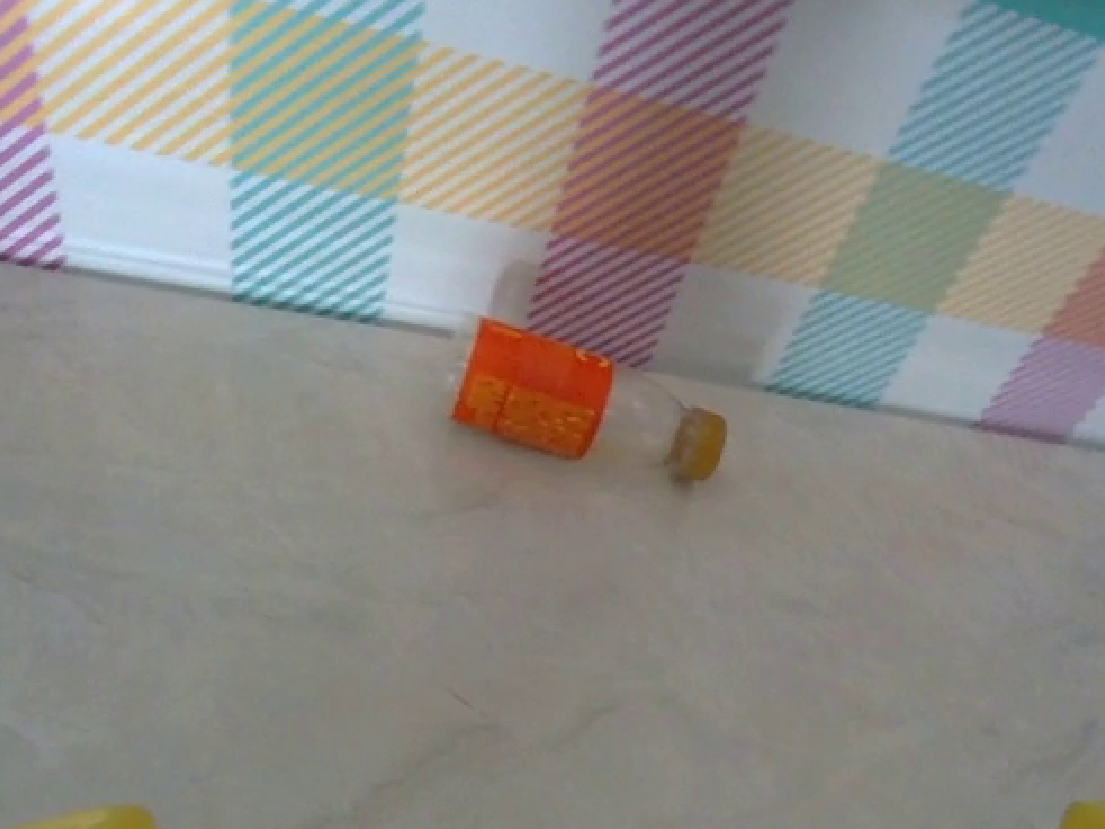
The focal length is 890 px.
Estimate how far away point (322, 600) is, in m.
0.397
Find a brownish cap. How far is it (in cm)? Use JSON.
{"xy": [698, 442], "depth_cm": 49.3}
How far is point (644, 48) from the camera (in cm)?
44.3
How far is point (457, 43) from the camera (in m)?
0.432
